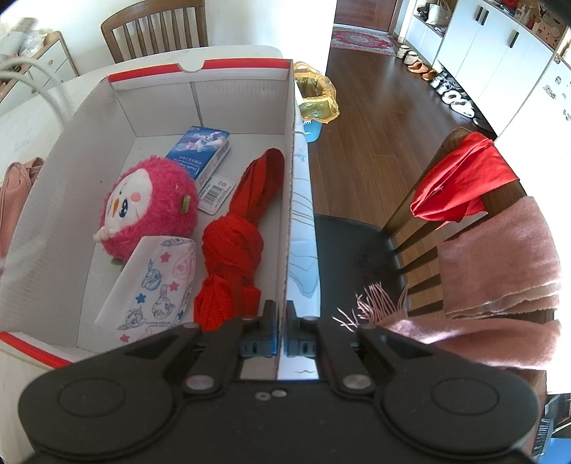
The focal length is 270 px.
**Question:** From where this photo was taken, how far away is the blue packet located at (200, 150) in inches?
**Answer:** 9.9 inches

**Question:** For my depth test, please say which of the spot at (269, 68) and the spot at (422, 437) is the farther object.
**Answer:** the spot at (269, 68)

**Question:** What's the spatial distance between the spot at (422, 437) and the blue packet located at (200, 150) in inches?
**Answer:** 11.1 inches

**Question:** Which is nearer to us in this shot, the spot at (166, 122) or the spot at (271, 63)?
**Answer:** the spot at (271, 63)

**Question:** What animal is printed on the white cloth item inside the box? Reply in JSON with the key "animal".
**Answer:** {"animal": "rabbit"}

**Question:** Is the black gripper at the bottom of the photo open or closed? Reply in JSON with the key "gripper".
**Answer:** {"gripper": "closed"}

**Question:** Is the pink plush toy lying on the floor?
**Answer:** No, the pink plush toy is inside the box.

